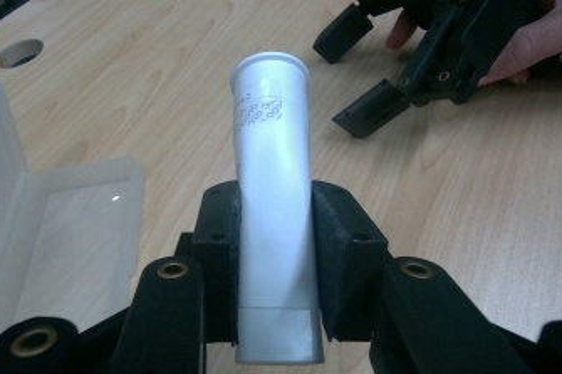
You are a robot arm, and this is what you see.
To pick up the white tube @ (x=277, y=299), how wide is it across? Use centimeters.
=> About 1.8 cm
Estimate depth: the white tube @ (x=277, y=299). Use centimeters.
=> About 8.8 cm
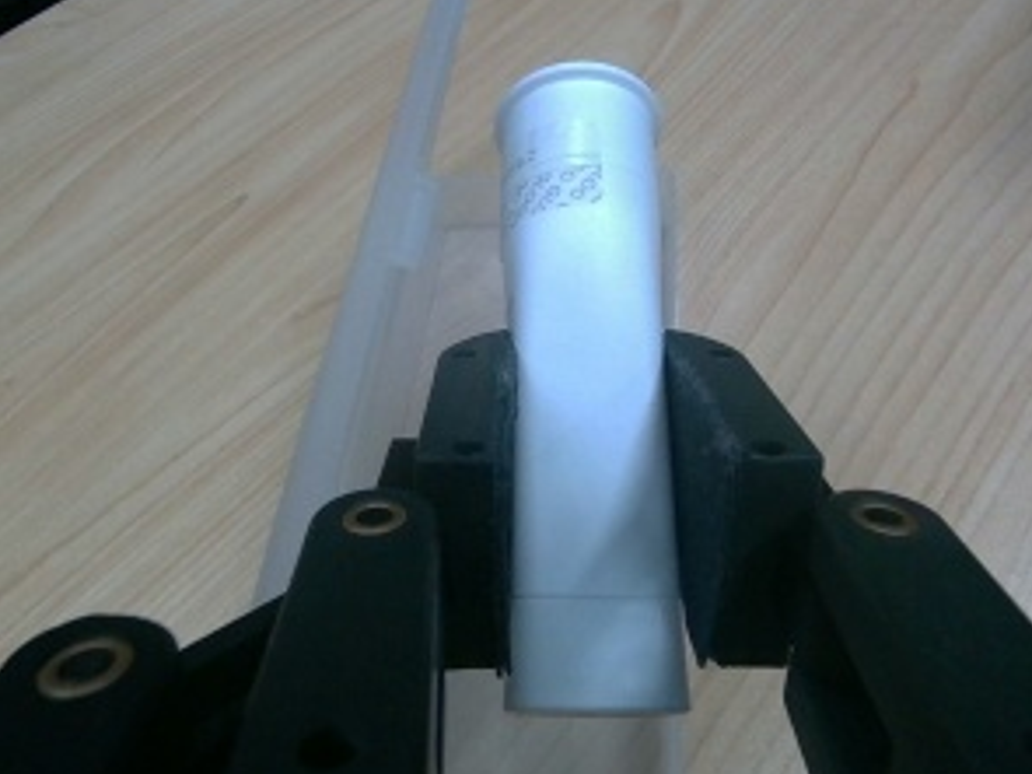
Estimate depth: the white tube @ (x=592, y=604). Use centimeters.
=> About 8.7 cm
